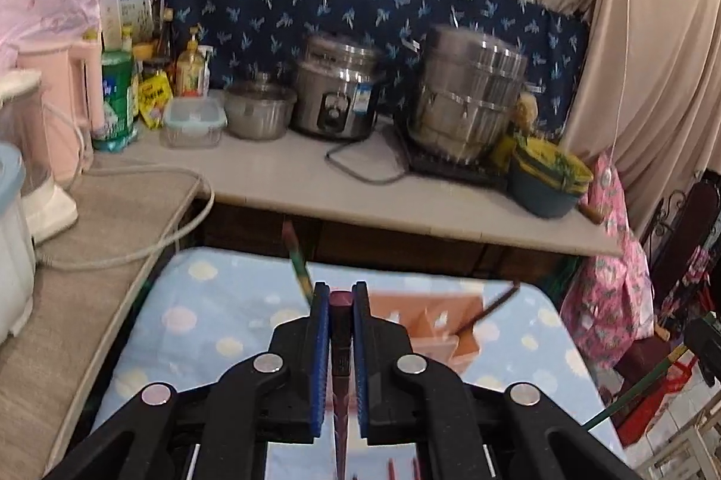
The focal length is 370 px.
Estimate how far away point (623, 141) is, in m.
1.05
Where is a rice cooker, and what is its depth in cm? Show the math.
Location: (337, 75)
Edges: (327, 137), (345, 37)
Size in the image = √((345 − 327)² + (137 − 37)²) = 102 px
Actual size ≈ 25.8 cm
Distance from the camera = focal length × actual size ÷ size in the image = 370 × 25.8 ÷ 102 = 93.6 cm
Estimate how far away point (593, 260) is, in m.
0.88
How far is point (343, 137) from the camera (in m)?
0.94
